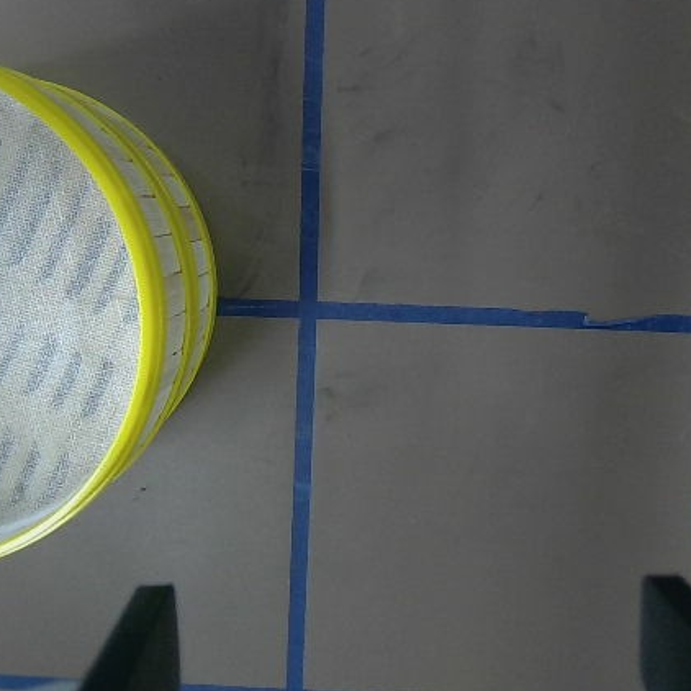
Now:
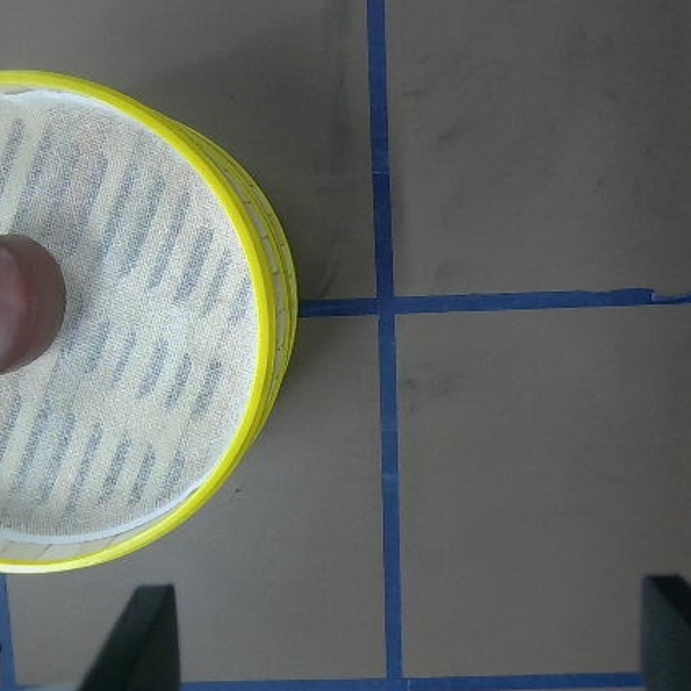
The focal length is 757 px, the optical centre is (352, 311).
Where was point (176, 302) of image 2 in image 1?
[68, 295]
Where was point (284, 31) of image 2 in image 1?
[217, 13]
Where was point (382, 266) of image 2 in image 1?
[306, 268]
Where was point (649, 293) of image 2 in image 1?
[582, 317]
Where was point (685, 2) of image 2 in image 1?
[642, 14]
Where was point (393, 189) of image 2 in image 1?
[323, 188]
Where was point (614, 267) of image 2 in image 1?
[548, 287]
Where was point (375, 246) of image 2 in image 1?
[301, 247]
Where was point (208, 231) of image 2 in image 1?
[105, 223]
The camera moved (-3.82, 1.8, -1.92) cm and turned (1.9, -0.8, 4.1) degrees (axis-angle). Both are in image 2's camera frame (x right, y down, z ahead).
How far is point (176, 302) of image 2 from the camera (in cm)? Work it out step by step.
Match in image 1: (68, 295)
Lens distortion: small
Corrected for the turn = (68, 295) rotated by (-1.9, 0.8, -4.1) degrees = (80, 340)
Disparity in x = 80 - 176 = -96 px
Pixels from centre = 80 - 352 = -272 px
Depth = (focal length * move right - pixels from centre * move ahead) / disparity = (757 * (-3.82) - (-272) * (-1.92)) / (-96) = (-2891.74 - 522.24) / (-96) = -3413.98 / (-96) = 35.6 cm
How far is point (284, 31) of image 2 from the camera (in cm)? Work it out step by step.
Match in image 1: (217, 13)
Lens distortion: small
Corrected for the turn = (217, 13) rotated by (-1.9, 0.8, -4.1) degrees = (210, 52)
Disparity in x = 210 - 284 = -74 px
Pixels from centre = 210 - 352 = -142 px
Depth = (focal length * move right - pixels from centre * move ahead) / disparity = (757 * (-3.82) - (-142) * (-1.92)) / (-74) = (-2891.74 - 272.64) / (-74) = -3164.38 / (-74) = 42.8 cm
